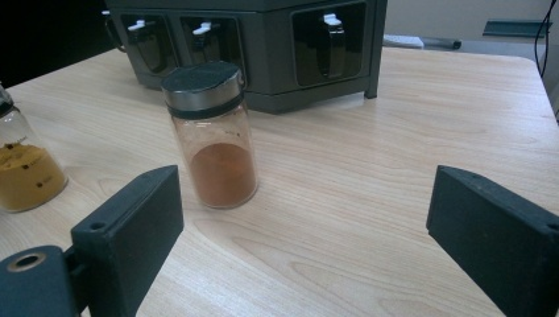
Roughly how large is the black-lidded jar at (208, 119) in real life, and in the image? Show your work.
True size ≈ 11.3 cm
Endpoints: (198, 65), (225, 208)
Apparent size = √((225 - 198)² + (208 - 65)²) = 146 px
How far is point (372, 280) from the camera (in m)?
0.180
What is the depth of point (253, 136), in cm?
32.7
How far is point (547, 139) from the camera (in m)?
0.278
